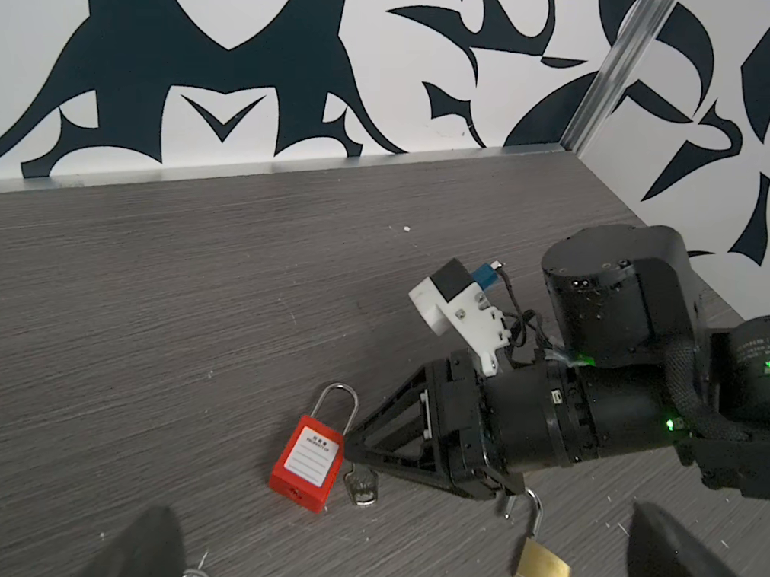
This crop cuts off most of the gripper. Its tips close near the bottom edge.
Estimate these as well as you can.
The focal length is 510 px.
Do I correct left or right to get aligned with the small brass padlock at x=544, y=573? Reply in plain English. Right, no doubt.
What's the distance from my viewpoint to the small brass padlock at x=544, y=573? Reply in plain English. The small brass padlock at x=544, y=573 sits about 348 mm away.
